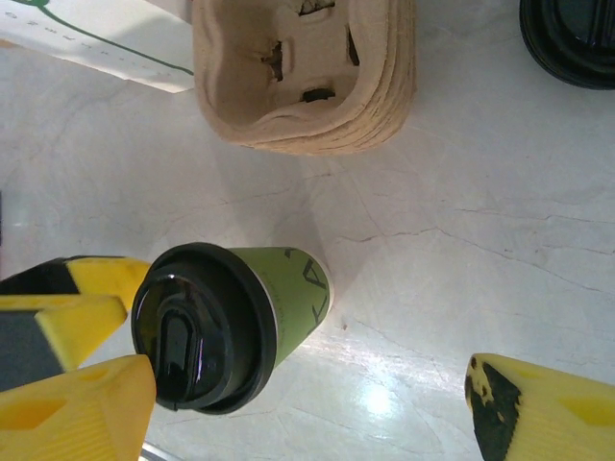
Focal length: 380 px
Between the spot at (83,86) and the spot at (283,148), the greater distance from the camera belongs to the spot at (83,86).
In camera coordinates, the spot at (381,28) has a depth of 14.9 centimeters.
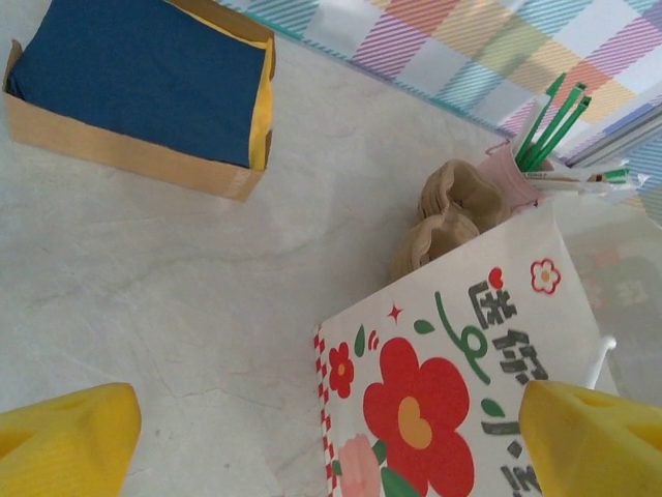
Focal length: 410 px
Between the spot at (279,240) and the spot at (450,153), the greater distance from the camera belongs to the spot at (450,153).
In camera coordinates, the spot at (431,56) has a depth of 65.4 centimeters.
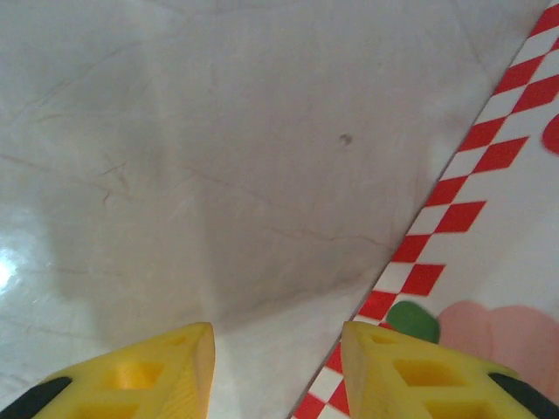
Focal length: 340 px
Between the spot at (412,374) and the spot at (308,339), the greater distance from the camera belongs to the spot at (308,339).
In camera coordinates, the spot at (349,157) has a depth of 10.5 centimeters.
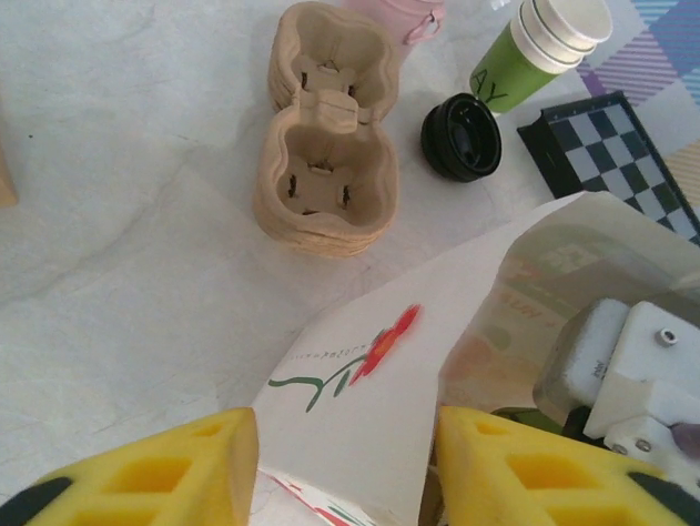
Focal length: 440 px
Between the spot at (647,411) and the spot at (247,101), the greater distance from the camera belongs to the spot at (247,101).
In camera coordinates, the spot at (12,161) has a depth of 31.7 centimeters.
